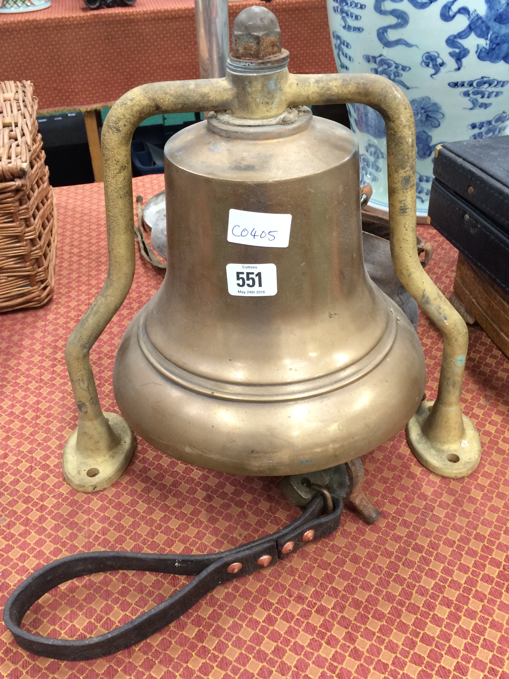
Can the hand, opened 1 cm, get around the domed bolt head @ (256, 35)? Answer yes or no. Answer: no
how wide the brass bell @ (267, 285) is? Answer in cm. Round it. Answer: ~23 cm
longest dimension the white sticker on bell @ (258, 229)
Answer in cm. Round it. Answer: ~4 cm
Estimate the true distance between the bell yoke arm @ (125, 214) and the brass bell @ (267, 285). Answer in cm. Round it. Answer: ~12 cm
